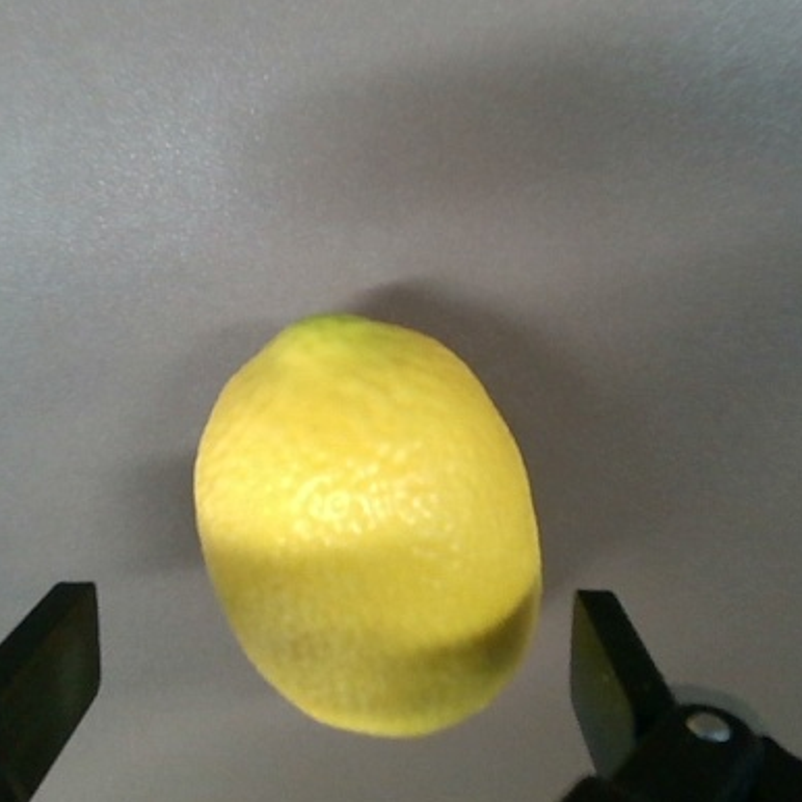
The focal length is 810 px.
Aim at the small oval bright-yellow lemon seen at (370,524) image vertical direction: up
